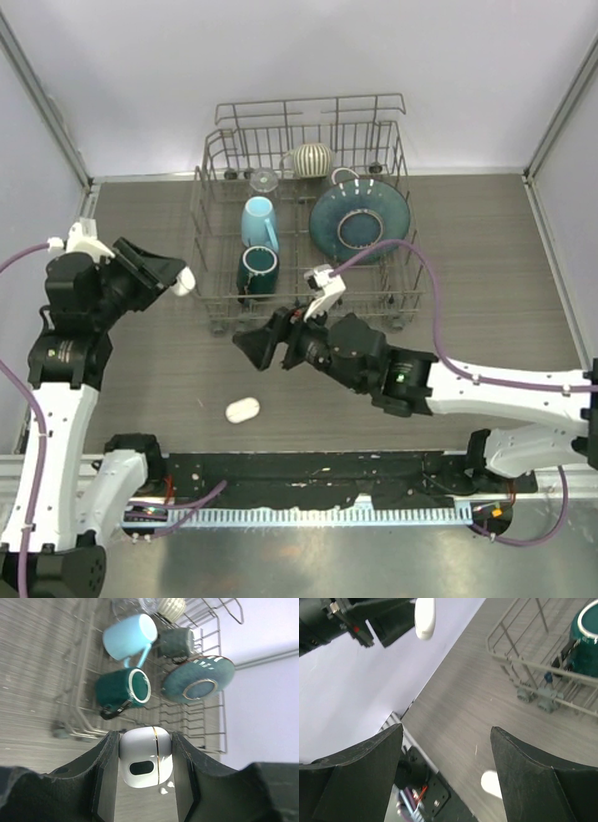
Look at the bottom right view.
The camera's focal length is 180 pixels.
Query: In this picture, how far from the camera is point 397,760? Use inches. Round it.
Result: 5
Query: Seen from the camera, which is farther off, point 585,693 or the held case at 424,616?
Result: point 585,693
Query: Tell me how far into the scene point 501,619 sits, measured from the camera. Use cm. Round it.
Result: 31
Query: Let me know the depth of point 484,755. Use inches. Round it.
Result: 15
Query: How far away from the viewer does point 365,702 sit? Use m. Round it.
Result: 0.62
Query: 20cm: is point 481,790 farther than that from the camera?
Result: yes
